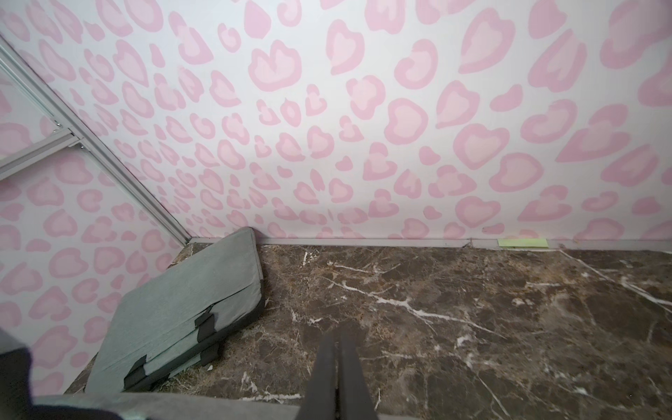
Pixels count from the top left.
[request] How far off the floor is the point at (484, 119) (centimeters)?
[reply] Its height is 22.5 centimetres.
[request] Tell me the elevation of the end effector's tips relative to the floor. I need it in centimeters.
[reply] The tips are 31.8 centimetres up.
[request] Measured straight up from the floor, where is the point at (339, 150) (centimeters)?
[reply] Its height is 21.1 centimetres.
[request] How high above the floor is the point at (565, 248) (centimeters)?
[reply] It's 0.0 centimetres up.
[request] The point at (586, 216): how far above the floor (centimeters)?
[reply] It's 3.7 centimetres up.
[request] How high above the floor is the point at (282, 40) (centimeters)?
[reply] Its height is 39.4 centimetres.
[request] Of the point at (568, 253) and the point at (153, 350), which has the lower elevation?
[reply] It's the point at (568, 253).
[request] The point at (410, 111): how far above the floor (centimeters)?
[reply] It's 25.6 centimetres up.
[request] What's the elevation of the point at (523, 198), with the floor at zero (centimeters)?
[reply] It's 8.0 centimetres up.
